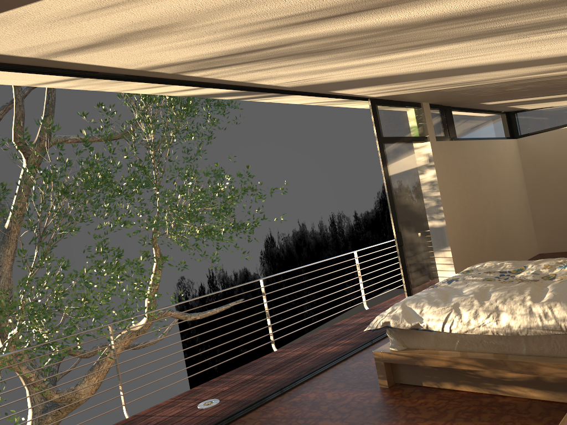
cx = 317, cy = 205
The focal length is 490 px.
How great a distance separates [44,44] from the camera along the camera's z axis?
7.95ft

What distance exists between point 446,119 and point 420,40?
13.1 ft

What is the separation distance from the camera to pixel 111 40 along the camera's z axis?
7.98 ft

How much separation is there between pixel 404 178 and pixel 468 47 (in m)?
2.58

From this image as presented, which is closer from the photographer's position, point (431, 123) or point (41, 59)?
point (41, 59)

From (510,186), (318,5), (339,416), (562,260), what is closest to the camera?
(318,5)

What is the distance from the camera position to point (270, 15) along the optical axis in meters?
2.19

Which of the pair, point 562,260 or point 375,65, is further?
point 562,260

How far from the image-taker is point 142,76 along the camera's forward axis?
3.35 meters

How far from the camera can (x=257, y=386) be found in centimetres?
411

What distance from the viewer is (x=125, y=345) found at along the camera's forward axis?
10452mm

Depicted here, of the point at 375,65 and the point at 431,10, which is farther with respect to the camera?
the point at 375,65

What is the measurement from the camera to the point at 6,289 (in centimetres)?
1055

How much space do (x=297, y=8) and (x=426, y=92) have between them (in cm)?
334

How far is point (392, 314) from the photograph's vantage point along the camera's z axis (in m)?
3.54

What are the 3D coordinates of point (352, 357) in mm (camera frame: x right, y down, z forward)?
(313, 1386, 4442)

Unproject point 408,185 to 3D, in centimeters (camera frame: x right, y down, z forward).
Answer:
(105, -23, 565)

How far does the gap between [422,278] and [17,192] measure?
930 centimetres

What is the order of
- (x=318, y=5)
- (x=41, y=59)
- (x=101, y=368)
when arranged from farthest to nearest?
(x=101, y=368)
(x=41, y=59)
(x=318, y=5)

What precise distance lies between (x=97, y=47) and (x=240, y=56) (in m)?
0.80

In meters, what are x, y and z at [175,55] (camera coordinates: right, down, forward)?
(-0.82, -0.87, 2.83)

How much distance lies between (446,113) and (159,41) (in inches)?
193

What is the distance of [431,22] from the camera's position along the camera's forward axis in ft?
8.18
